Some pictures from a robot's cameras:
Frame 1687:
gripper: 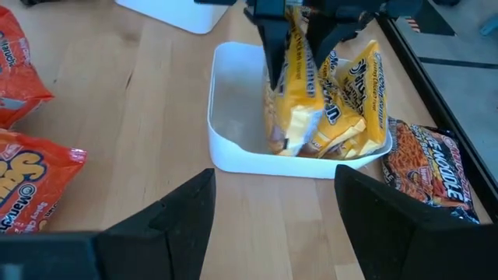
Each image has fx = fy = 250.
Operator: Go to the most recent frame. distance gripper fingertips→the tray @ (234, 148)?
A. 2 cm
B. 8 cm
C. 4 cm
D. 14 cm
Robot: D
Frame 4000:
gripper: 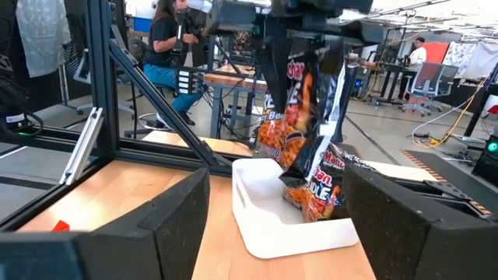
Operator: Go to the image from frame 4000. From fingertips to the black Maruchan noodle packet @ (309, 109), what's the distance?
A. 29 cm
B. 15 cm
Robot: B
